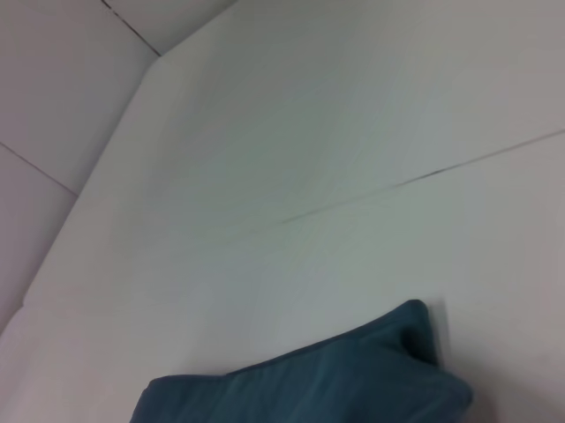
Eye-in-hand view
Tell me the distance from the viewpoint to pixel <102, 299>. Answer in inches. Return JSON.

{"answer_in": 25.1}

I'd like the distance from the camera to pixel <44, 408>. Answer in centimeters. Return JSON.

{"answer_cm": 57.9}

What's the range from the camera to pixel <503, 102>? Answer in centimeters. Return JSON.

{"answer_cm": 38.1}

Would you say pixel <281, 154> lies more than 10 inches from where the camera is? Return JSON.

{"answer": true}

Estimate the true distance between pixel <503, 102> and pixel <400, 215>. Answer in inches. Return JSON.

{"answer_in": 4.2}

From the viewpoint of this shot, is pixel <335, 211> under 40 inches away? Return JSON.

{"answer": true}

